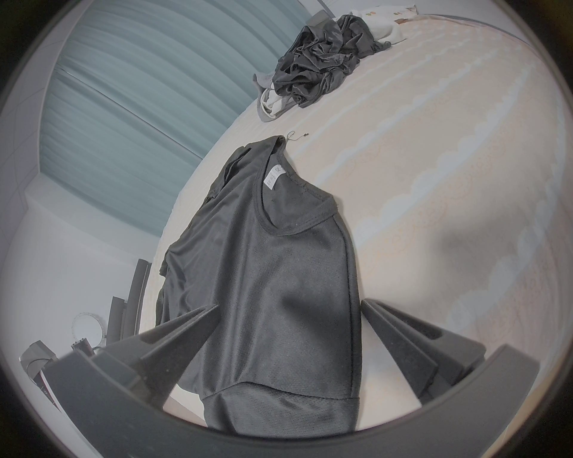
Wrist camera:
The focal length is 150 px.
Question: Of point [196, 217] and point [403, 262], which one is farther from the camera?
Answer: Point [196, 217], I'd say.

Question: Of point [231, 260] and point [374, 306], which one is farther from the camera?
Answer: Point [231, 260], I'd say.

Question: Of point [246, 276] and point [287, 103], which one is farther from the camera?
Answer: Point [287, 103], I'd say.

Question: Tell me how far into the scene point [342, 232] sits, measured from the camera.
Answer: That's 10.9 cm.

